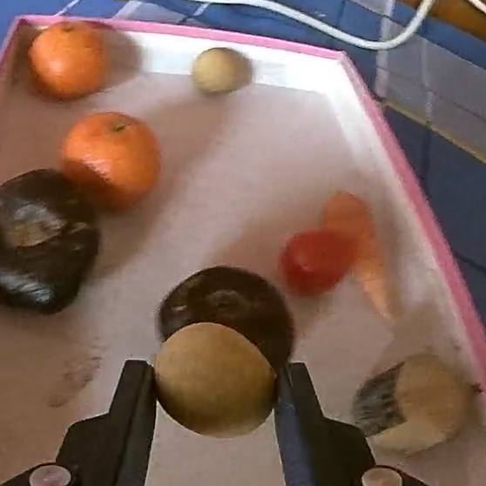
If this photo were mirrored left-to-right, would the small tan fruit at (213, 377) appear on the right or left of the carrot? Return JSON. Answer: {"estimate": "right"}
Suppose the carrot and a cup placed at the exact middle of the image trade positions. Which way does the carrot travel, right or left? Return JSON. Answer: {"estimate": "left"}
